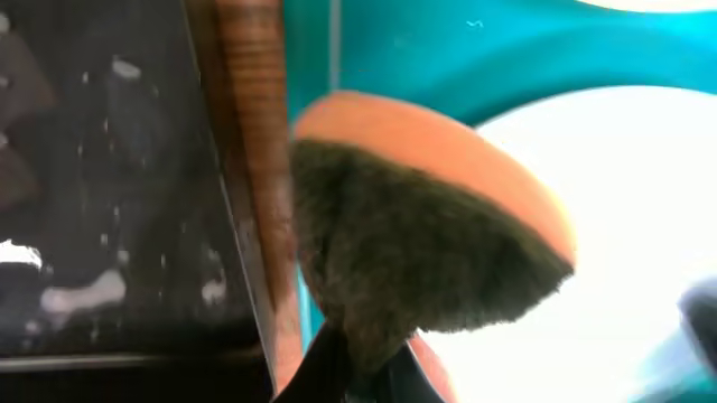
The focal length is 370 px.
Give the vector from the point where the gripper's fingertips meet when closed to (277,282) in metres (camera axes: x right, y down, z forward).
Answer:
(-0.039, 0.005, 0.079)

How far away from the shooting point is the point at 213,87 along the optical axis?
13.0 cm

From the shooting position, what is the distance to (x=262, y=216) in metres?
0.157

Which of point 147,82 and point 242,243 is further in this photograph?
point 242,243

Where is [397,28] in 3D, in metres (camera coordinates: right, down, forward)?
(0.013, -0.060, 0.125)

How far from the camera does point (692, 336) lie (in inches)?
7.59

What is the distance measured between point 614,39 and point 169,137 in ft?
0.546

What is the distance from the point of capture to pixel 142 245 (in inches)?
6.39

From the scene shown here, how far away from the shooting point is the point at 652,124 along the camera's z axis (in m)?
0.139

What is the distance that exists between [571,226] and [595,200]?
0.048 feet

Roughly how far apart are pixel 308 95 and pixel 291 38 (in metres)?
0.020

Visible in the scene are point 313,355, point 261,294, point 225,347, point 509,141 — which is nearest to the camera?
point 313,355

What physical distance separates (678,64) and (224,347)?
23.7 cm

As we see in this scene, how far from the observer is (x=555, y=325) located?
185mm

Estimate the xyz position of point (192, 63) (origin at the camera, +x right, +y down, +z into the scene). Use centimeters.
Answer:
(-5.9, -4.9, 12.6)

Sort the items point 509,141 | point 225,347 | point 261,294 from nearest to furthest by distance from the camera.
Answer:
point 509,141
point 261,294
point 225,347

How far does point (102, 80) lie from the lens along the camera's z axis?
0.128 m

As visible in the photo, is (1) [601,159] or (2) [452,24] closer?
(2) [452,24]

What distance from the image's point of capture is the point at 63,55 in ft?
0.406

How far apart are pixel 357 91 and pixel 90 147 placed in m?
0.106

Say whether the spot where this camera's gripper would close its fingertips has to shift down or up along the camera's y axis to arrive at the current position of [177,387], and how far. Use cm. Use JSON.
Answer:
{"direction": "down", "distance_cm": 6.2}

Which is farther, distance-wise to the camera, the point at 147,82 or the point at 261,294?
the point at 261,294

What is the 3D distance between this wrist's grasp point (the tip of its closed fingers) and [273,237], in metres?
0.079

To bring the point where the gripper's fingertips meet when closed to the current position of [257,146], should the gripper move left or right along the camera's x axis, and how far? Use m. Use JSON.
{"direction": "left", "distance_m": 0.039}

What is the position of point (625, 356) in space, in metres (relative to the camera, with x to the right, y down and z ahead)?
(0.147, 0.086, 0.199)

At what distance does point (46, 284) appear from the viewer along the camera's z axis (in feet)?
0.566

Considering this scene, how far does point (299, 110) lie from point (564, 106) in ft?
0.329
